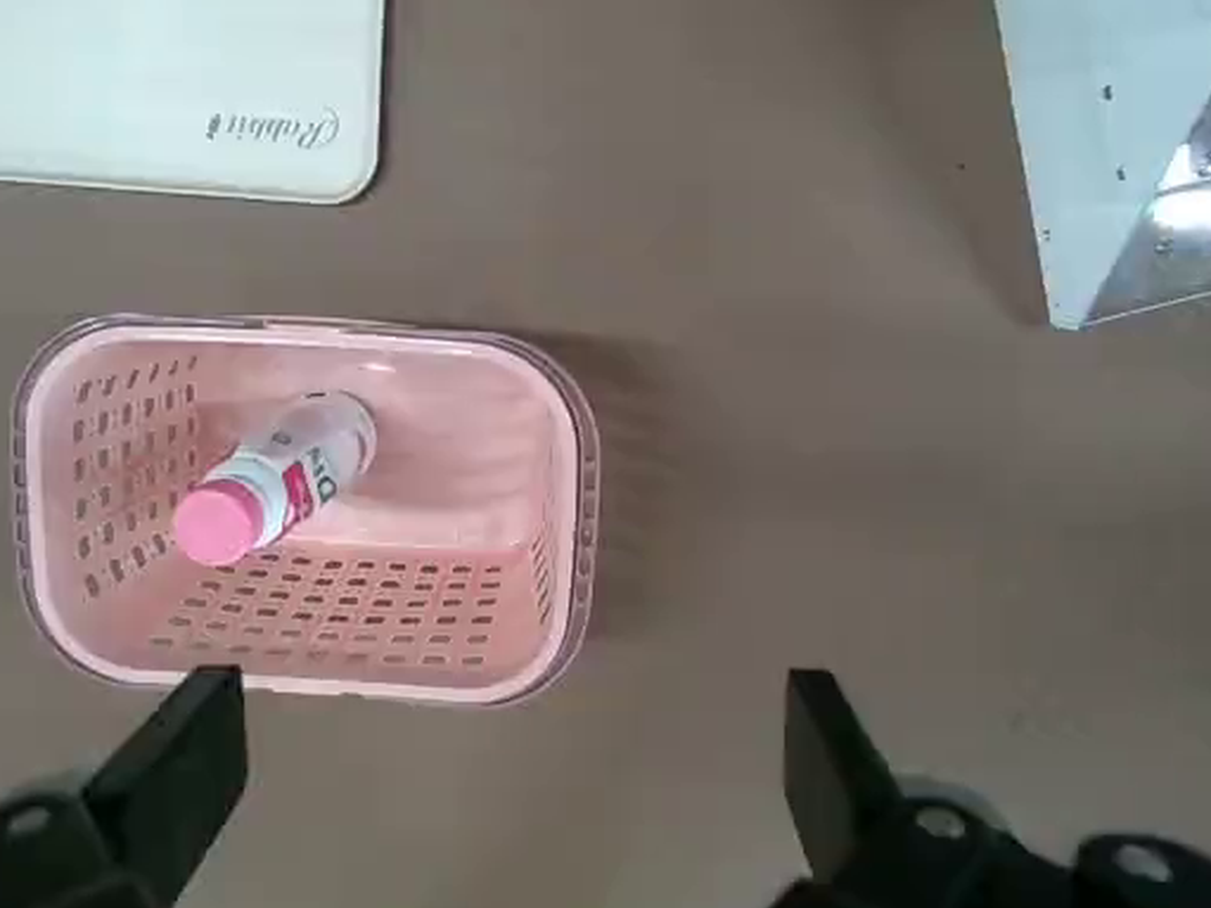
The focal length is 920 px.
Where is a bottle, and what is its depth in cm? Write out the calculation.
Location: (290, 470)
Endpoints: (244, 441), (304, 518)
Apparent span = sqrt((304 - 244)^2 + (518 - 441)^2) = 98 px
Real span: about 5.3 cm
Depth = focal length * real span / apparent span = 920 * 5.3 / 98 = 49.8 cm
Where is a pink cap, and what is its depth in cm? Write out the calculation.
Location: (216, 522)
Endpoints: (186, 553), (248, 491)
Apparent span = sqrt((248 - 186)^2 + (553 - 491)^2) = 88 px
Real span: about 4.1 cm
Depth = focal length * real span / apparent span = 920 * 4.1 / 88 = 42.9 cm
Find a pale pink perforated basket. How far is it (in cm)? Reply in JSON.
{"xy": [437, 584], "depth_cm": 60.7}
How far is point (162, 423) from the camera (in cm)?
58.0
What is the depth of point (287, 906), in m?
0.699
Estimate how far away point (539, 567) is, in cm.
58.9
